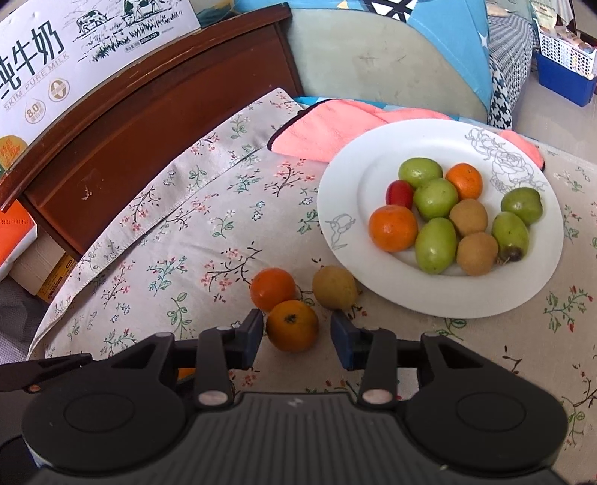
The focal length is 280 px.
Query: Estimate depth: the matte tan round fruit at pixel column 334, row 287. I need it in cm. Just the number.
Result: 15.9
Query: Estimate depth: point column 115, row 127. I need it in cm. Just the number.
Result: 25.7
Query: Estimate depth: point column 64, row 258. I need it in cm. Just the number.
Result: 35.2
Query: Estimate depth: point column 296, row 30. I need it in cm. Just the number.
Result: 35.9
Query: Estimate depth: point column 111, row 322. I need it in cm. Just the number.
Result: 22.2
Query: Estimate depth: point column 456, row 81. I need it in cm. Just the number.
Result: 26.3
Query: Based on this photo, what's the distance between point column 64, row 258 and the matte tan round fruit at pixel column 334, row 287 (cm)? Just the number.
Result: 46.2
